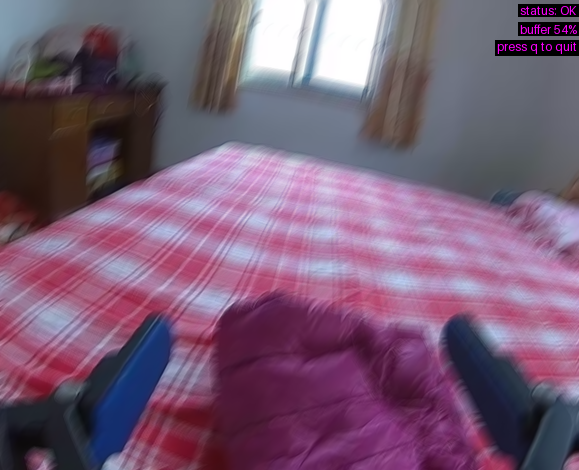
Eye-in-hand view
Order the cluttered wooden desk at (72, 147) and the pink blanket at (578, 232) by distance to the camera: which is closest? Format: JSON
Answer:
{"value": "pink blanket"}
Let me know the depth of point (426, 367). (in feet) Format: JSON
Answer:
{"value_ft": 1.0}
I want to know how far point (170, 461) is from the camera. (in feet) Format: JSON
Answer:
{"value_ft": 0.8}
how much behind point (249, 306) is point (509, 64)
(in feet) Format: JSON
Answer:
{"value_ft": 5.0}
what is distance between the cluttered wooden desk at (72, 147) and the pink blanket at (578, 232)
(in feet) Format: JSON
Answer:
{"value_ft": 7.8}
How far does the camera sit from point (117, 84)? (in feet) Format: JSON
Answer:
{"value_ft": 6.1}
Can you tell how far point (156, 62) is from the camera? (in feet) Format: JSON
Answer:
{"value_ft": 7.5}
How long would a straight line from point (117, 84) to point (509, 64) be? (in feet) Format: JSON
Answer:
{"value_ft": 8.8}
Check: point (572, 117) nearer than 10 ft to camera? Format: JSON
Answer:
{"value": true}
